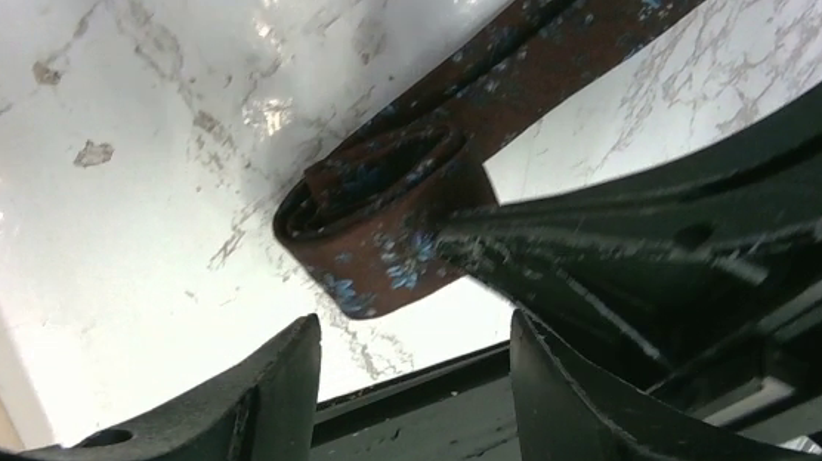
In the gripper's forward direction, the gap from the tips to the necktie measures 44 mm.
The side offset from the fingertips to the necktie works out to 18 mm to the left.
